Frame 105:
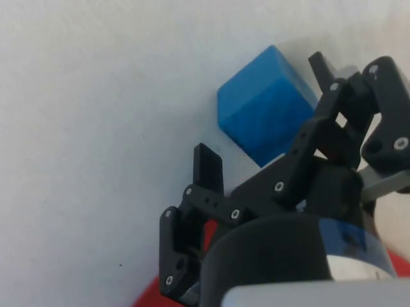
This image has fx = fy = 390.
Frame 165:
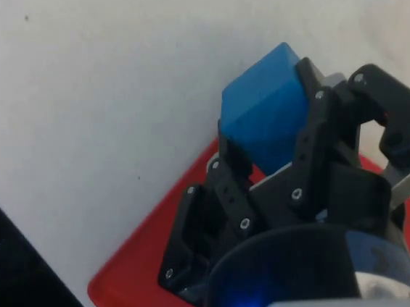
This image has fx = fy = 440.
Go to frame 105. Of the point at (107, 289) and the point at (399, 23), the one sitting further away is the point at (107, 289).
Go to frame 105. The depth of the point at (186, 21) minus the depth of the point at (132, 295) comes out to -6.5 in.
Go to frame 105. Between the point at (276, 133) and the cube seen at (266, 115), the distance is 0.6 in.
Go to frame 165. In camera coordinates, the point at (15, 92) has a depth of 17.0 in.
